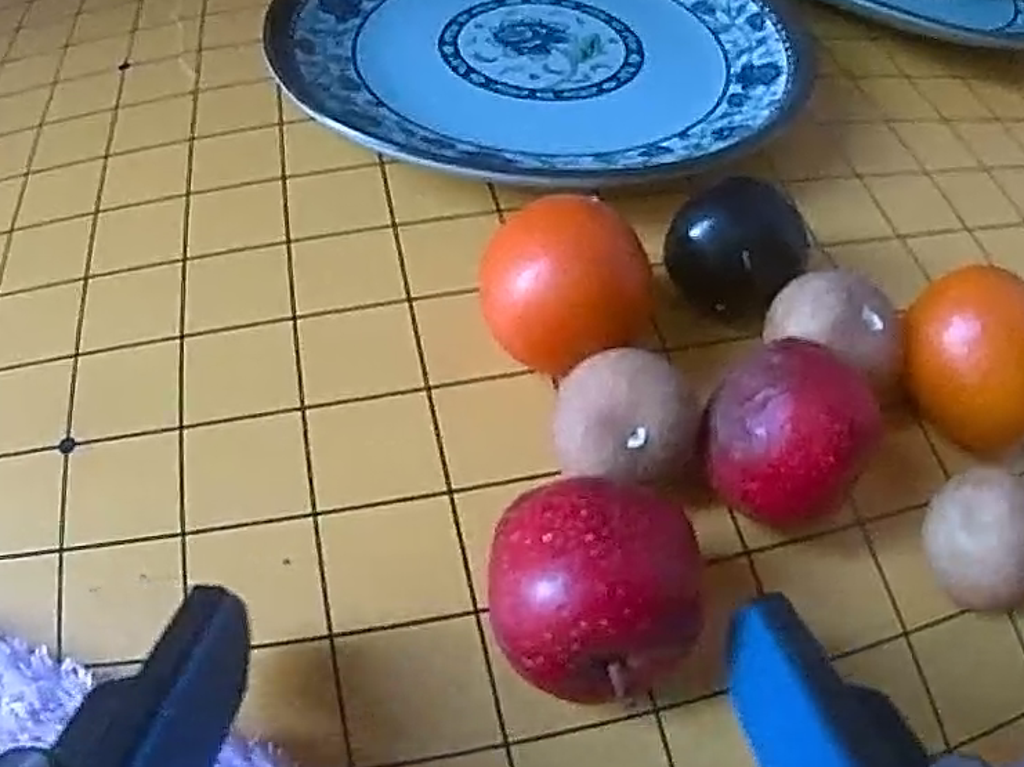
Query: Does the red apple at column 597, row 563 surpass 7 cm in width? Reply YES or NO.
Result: NO
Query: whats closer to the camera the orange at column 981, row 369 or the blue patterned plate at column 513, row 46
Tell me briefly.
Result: The orange is nearer the lens.
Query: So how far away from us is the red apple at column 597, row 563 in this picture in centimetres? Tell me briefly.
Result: Roughly 10.6 cm from the viewpoint.
